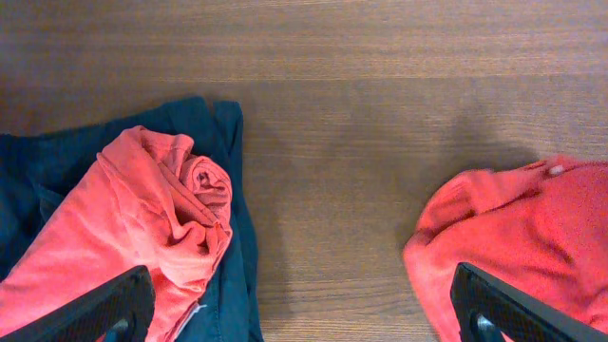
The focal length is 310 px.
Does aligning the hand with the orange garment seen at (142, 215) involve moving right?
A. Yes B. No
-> B
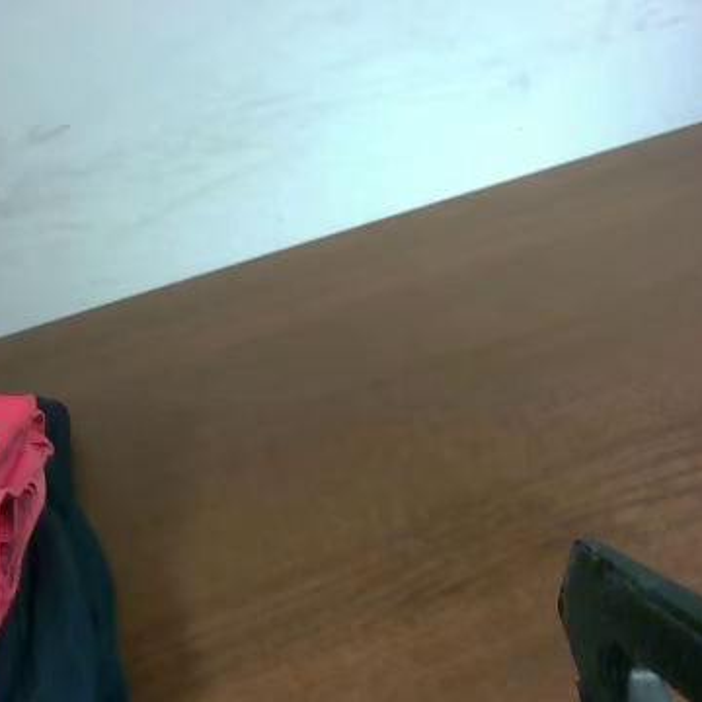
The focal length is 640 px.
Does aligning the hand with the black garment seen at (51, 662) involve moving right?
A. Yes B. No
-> B
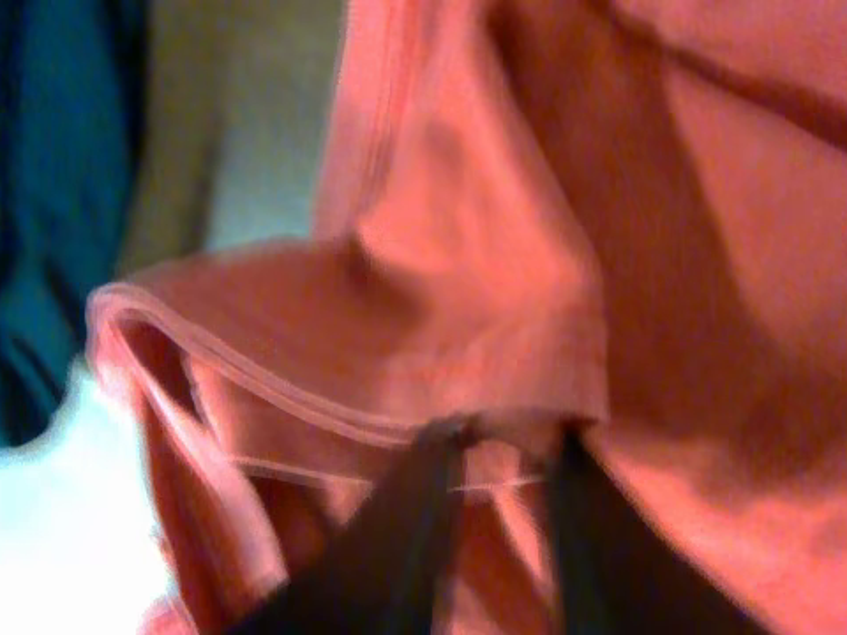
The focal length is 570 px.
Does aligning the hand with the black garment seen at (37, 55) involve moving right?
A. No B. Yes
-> A
